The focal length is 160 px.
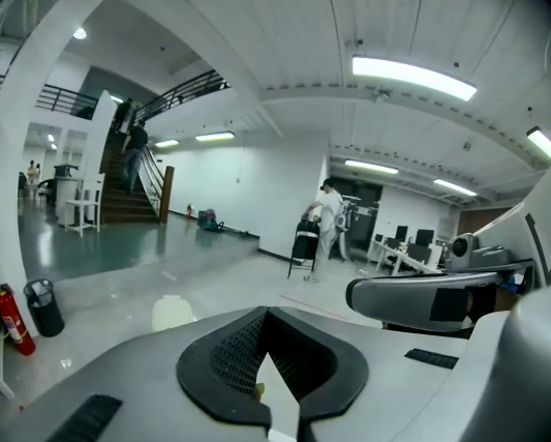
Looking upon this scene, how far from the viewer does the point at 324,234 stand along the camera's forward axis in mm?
2447

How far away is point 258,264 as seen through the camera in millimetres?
2716

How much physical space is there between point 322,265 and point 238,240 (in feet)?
5.320

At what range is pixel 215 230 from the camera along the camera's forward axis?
338.3 centimetres

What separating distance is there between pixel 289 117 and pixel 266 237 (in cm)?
249.5

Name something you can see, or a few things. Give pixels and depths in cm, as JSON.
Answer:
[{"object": "person", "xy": [330, 215], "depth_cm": 242.1}]

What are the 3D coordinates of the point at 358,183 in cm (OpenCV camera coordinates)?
(273.9, -124.6, 488.3)

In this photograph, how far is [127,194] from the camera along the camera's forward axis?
2640 millimetres

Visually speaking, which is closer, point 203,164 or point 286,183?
point 286,183

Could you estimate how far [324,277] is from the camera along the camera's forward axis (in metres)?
2.673

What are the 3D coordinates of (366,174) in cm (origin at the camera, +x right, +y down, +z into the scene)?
(269.5, -139.2, 427.8)

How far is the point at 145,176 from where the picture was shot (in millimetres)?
3529

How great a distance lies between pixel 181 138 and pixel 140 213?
3.139 meters

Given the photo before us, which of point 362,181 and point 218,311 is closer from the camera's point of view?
point 218,311

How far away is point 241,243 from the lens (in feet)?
9.226

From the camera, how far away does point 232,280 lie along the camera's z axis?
192.4 cm

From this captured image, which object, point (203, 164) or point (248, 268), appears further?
point (203, 164)

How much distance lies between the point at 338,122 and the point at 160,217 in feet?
13.146
